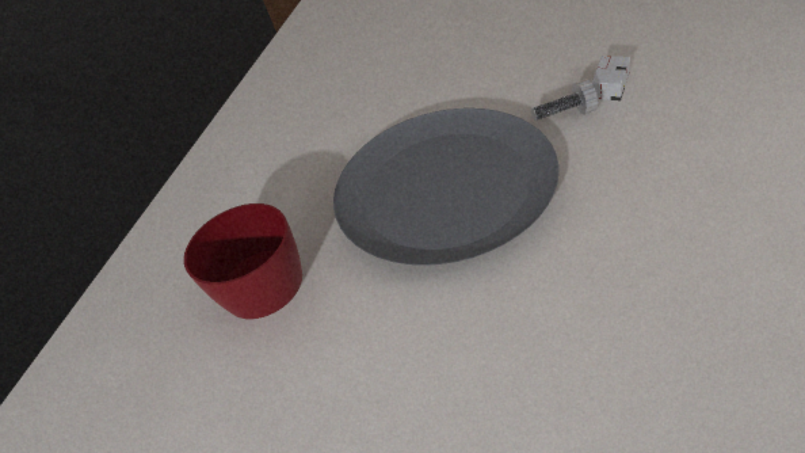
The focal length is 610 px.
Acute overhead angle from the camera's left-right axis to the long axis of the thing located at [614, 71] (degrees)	66
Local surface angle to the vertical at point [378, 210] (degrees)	90
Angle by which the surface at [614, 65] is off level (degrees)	0
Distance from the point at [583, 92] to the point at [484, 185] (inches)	6
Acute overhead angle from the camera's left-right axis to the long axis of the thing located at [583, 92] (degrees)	14
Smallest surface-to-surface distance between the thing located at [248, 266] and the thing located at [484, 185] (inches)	2
